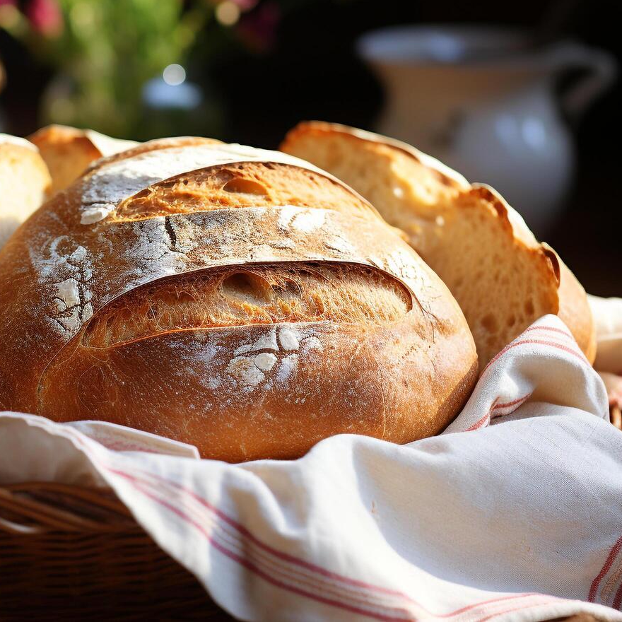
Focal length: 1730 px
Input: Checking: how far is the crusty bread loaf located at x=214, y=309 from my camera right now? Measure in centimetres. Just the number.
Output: 80.3
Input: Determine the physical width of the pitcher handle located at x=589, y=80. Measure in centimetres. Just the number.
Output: 3.5
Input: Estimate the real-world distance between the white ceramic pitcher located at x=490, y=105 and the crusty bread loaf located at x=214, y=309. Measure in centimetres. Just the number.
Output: 41.7
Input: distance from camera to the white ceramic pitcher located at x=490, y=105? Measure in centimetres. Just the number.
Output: 114.4
